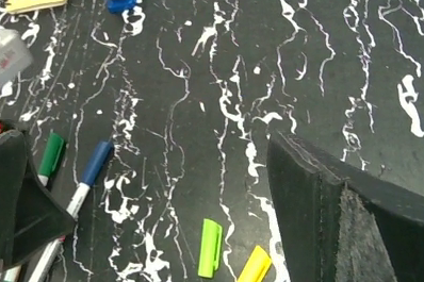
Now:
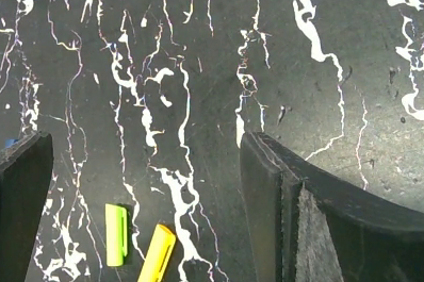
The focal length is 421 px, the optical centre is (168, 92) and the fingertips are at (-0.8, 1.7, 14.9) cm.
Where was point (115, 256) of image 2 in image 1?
[206, 269]
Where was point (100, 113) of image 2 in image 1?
[203, 137]
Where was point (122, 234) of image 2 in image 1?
[215, 249]
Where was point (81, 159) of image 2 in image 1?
[177, 174]
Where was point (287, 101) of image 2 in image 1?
[387, 162]
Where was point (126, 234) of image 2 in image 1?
[219, 250]
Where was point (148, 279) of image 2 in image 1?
out of view
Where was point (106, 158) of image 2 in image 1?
[204, 178]
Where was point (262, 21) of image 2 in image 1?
[370, 94]
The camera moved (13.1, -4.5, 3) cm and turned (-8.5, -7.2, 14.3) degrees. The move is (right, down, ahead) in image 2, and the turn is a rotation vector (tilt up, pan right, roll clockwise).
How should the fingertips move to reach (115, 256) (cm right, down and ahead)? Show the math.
Match in image 1: (206, 269)
Lens distortion: small
Corrected for the turn = (206, 269) rotated by (8.5, 7.2, -14.3) degrees = (291, 183)
Parallax in x = 291 - 115 = 176 px
Pixels from centre = 291 - 168 = 123 px
Depth = (focal length × move right - pixels from centre × move ahead) / parallax = (421 × 13.1 - 123 × 3) / 176 = (5515.1 - 369) / 176 = 5146.1 / 176 = 29.2 cm
Right of the camera ≈ -3.7 cm
Down from the camera ≈ 11.6 cm
Offset = (right, down, depth) - fingertips = (-3.7, 11.6, 29.2) - (-0.8, 1.7, 14.9) = (-2.9, 9.9, 14.3) cm
Would the fingertips close on that exact spot? no
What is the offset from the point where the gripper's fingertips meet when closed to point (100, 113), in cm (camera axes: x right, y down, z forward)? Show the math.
Match in image 1: (203, 137)
Lens distortion: small
Corrected for the turn = (203, 137) rotated by (8.5, 7.2, -14.3) degrees = (259, 58)
Parallax in x = 259 - 100 = 159 px
Pixels from centre = 259 - 168 = 91 px
Depth = (focal length × move right - pixels from centre × move ahead) / parallax = (421 × 13.1 - 91 × 3) / 159 = (5515.1 - 273) / 159 = 5242.1 / 159 = 33.0 cm
Right of the camera = (x - centre x) × depth / focal length = (100 - 168) × 33.0 / 421 = -5.3 cm
Down from the camera = (y - centre y) × depth / focal length = (113 - 92) × 33.0 / 421 = 1.6 cm
Offset = (right, down, depth) - fingertips = (-5.3, 1.6, 33.0) - (-0.8, 1.7, 14.9) = (-4.5, -0.1, 18.1) cm
Would the fingertips close on that exact spot? no
